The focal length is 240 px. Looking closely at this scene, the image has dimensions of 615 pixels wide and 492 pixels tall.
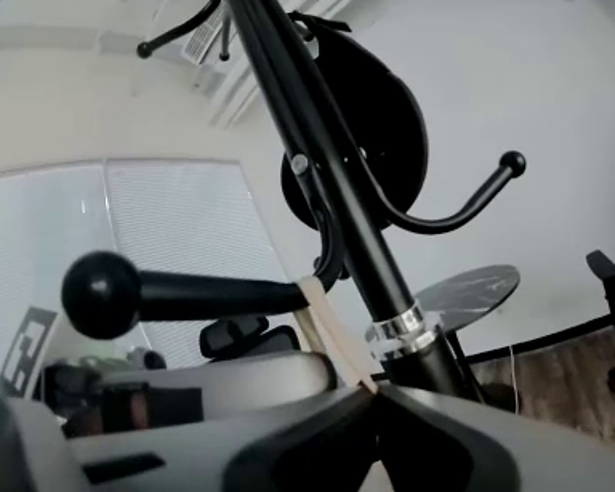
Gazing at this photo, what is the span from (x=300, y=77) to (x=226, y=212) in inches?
74.03

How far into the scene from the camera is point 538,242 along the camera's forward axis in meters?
0.948

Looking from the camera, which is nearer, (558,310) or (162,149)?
(558,310)

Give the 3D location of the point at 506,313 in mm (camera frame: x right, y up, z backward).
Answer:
(1192, -405, -1106)

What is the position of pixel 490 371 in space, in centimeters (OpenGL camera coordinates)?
(114.8, -81.8, -114.0)

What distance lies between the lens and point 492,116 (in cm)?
104.5

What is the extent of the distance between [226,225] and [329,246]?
73.52 inches

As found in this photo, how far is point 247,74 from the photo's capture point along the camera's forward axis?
1778mm

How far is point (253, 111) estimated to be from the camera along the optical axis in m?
2.379

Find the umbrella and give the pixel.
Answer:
(321, 316)

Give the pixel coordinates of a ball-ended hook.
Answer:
(194,287)

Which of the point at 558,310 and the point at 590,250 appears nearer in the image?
the point at 590,250

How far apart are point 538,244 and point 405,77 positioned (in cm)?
137.1

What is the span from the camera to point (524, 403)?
2.493ft

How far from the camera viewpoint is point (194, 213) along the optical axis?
5.796 feet

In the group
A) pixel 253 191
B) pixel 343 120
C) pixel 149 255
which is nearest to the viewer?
pixel 343 120

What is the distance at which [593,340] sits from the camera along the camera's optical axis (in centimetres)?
71.1

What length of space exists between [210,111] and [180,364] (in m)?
1.963

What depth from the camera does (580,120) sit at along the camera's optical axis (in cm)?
69.6
